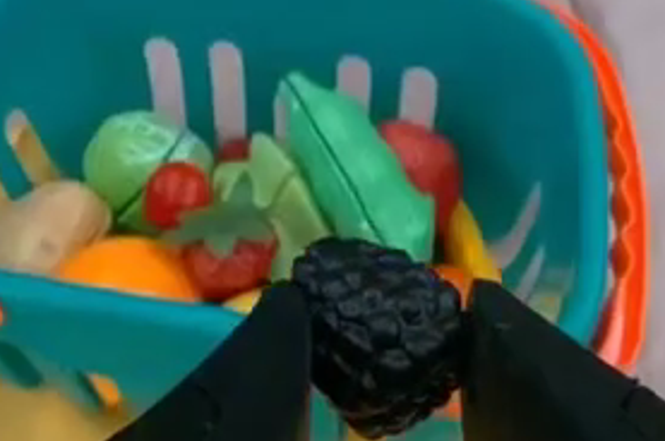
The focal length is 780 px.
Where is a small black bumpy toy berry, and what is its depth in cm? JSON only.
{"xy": [380, 327], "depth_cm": 10.4}
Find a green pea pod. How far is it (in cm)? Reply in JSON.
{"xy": [346, 161], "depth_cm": 27.2}
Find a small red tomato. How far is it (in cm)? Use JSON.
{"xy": [181, 195], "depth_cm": 27.8}
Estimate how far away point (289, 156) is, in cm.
28.9
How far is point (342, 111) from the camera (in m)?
0.28
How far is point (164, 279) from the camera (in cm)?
25.2
